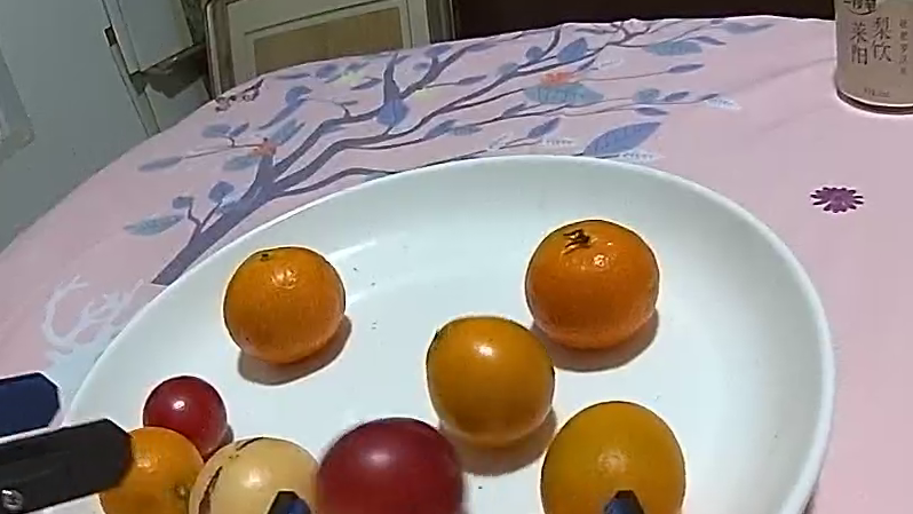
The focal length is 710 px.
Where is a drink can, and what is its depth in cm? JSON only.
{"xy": [882, 34], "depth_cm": 33.5}
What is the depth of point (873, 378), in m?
0.206
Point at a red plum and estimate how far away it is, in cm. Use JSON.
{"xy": [390, 492], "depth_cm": 16.7}
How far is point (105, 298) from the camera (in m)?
0.376
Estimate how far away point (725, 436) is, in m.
0.191
